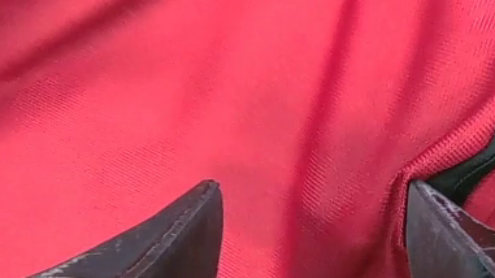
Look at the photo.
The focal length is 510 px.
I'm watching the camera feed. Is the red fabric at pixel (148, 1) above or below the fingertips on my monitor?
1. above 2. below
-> 1
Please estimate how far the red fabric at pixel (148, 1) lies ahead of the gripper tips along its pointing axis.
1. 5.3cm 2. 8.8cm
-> 2
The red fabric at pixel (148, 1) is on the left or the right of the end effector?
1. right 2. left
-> 2
